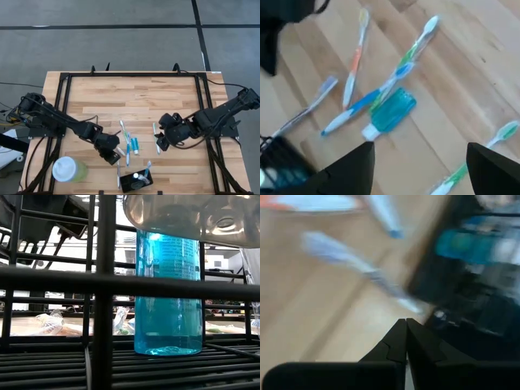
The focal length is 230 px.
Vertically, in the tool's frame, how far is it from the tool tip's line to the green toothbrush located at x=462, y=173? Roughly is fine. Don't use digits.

down: thirteen centimetres

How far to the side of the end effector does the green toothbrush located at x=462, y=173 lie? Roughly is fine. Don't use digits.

right: seven centimetres

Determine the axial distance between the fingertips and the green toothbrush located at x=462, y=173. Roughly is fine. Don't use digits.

sixteen centimetres

